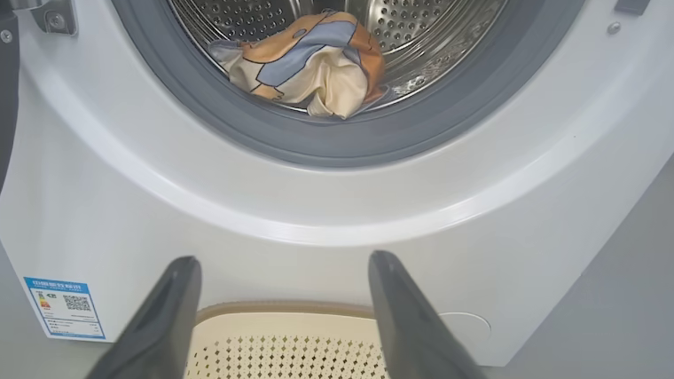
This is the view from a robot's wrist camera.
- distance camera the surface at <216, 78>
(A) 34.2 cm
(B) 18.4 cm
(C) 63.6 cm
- A
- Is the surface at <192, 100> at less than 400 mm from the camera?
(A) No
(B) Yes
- B
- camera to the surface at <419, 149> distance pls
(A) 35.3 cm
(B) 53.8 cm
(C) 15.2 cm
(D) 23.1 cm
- A
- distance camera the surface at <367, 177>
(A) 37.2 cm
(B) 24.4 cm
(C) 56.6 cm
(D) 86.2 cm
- A
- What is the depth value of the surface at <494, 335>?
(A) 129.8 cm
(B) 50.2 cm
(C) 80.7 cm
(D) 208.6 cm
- B
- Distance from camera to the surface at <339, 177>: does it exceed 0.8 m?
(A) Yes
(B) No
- B
